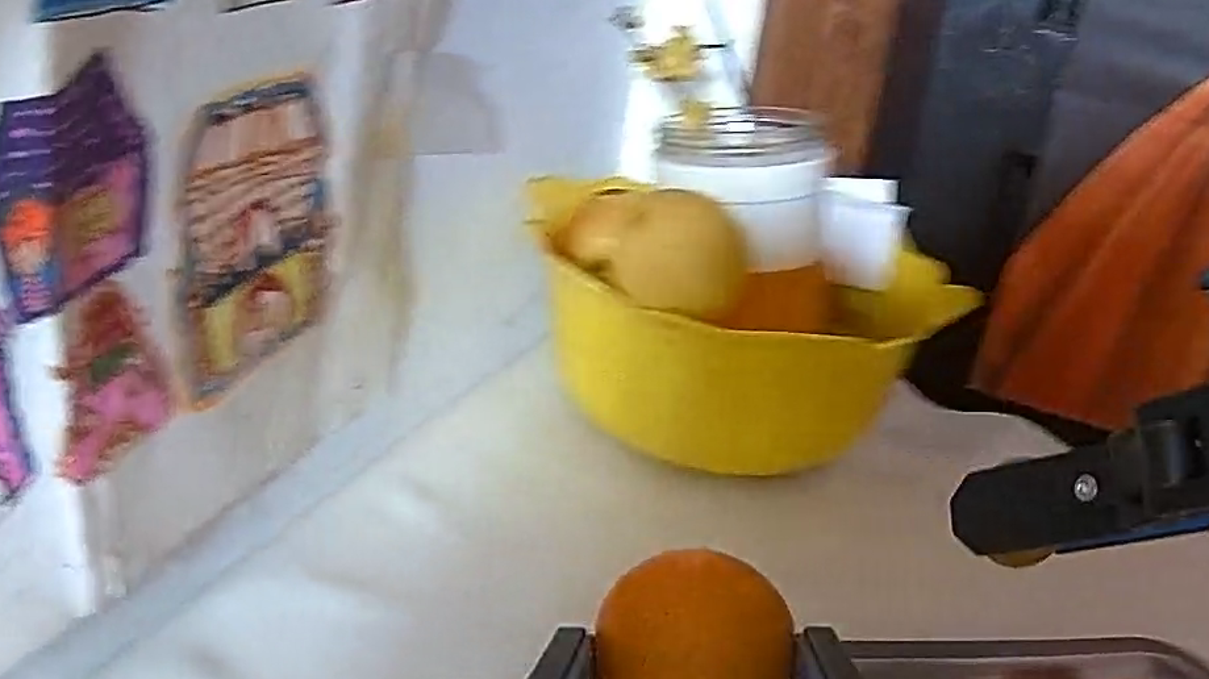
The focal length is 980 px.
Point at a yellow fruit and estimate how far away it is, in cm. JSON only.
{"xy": [679, 257], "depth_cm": 37.3}
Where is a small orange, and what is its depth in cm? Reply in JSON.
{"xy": [693, 636], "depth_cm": 14.0}
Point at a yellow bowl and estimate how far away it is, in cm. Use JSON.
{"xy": [708, 399], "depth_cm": 41.7}
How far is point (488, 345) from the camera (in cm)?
49.6
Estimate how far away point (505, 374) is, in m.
0.509
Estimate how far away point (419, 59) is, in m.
0.360
